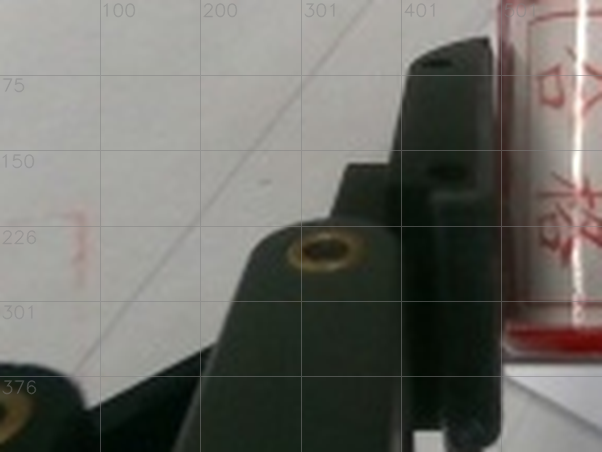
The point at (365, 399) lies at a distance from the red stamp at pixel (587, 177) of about 0.05 meters.
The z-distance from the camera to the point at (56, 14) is 0.26 meters.
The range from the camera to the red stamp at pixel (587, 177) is 0.10 meters.
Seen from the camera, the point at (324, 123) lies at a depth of 0.24 meters.
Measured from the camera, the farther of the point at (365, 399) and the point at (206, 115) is the point at (206, 115).
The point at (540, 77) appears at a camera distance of 0.10 meters.
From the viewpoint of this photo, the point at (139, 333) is 0.22 meters away.
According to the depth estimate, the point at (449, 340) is 0.09 meters from the camera.
